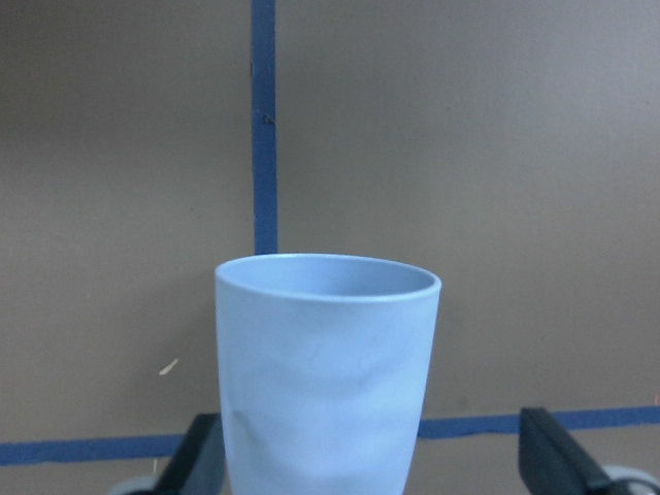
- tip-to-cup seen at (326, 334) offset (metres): 0.01 left, then 0.03 up, then 0.02 back
